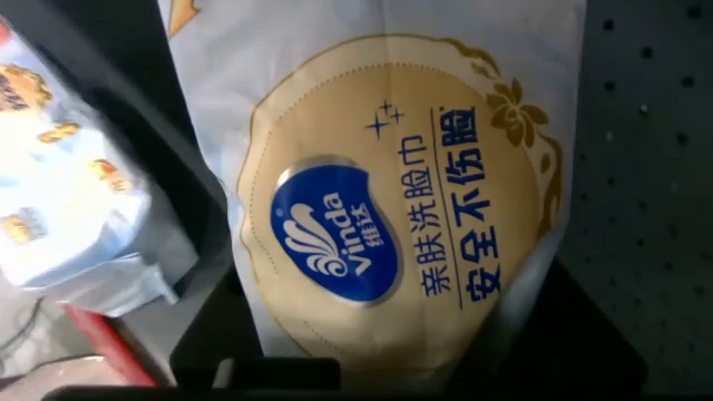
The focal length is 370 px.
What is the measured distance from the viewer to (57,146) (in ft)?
0.66

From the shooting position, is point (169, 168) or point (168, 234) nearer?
point (168, 234)

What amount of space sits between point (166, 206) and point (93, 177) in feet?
0.14

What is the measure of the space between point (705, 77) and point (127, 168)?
33.3cm

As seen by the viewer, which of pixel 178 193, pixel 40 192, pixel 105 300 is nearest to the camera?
pixel 40 192

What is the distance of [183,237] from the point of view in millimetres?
252

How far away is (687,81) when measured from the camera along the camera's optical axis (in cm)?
21.7

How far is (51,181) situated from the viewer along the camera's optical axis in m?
0.19

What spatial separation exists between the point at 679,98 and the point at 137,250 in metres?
0.33

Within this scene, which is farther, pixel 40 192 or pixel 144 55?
pixel 144 55

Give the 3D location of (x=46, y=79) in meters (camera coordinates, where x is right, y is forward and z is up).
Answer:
(-0.192, 0.223, 0.075)

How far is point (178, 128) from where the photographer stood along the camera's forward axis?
330 millimetres

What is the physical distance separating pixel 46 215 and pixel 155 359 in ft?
0.43

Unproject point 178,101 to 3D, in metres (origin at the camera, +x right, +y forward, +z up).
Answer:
(-0.167, 0.341, 0.093)

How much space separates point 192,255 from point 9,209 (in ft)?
0.37

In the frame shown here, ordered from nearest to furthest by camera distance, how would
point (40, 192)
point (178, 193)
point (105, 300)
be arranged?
point (40, 192), point (105, 300), point (178, 193)

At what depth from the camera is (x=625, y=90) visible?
0.24 m

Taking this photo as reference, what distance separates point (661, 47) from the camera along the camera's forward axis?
21.5 cm

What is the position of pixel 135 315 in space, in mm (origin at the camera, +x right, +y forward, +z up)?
(-165, 270, -86)

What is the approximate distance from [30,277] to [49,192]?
0.04 metres

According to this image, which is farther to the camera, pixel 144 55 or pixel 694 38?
pixel 144 55

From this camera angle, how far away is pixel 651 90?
0.23 m

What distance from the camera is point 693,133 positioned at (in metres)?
0.21
